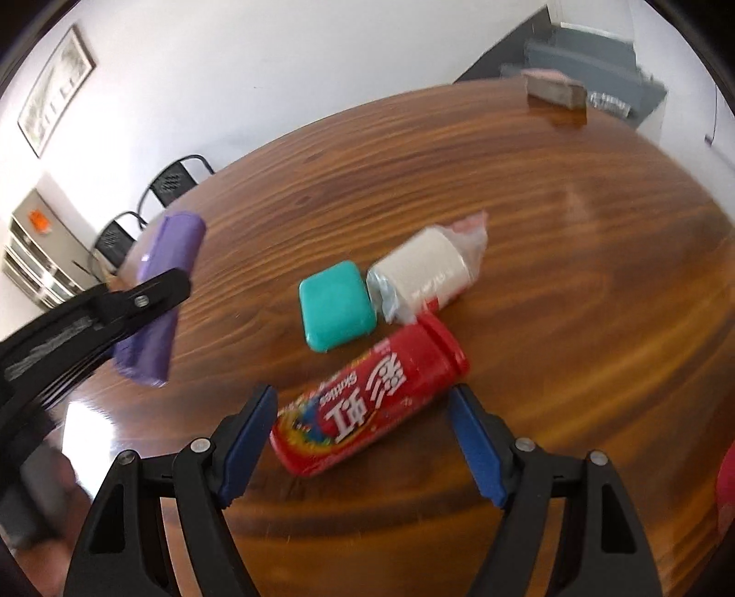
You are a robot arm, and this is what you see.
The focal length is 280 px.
Q: Depth estimate for the red snack pack, please. In centimetres, please.
A: 11.0
Q: Teleop here, how wide is the red snack pack so I can set the jaws in centimetres?
A: 3.2
